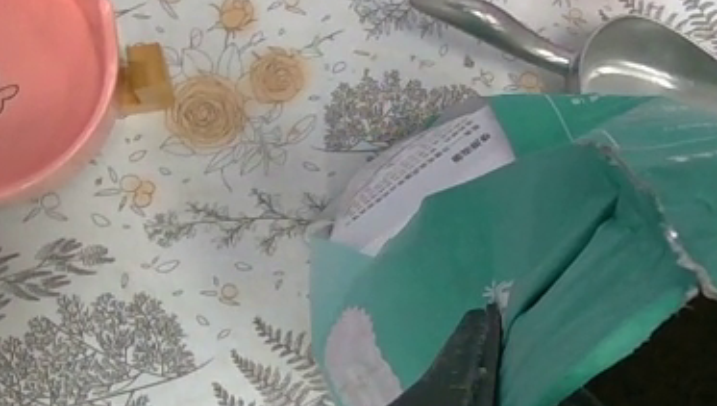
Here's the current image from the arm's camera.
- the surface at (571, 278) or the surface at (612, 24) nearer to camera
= surface at (571, 278)
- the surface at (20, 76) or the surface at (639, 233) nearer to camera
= surface at (639, 233)
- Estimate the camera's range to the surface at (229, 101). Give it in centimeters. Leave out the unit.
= 45.2
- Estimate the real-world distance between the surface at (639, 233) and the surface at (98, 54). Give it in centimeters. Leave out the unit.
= 34.2
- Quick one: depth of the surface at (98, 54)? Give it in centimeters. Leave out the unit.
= 40.0
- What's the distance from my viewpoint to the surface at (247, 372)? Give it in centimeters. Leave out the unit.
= 43.3
